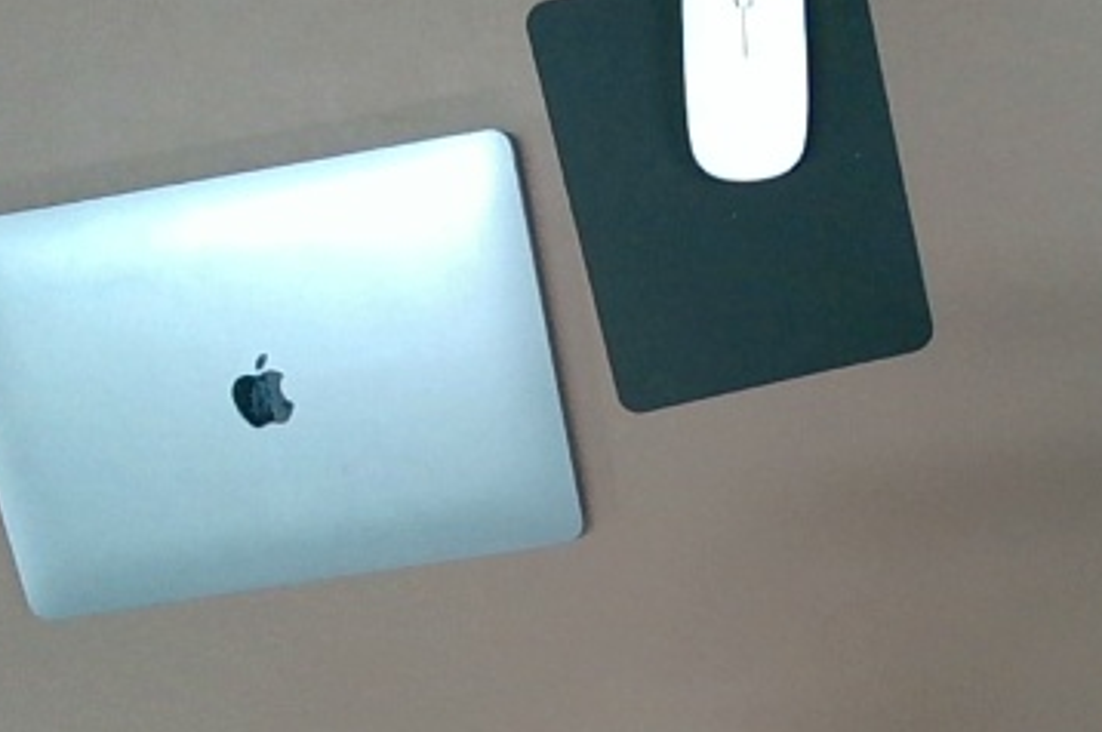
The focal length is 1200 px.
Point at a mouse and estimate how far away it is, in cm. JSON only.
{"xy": [743, 16], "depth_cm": 55.5}
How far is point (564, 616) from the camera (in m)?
0.645
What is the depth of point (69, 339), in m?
0.609
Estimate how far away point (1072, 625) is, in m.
0.642
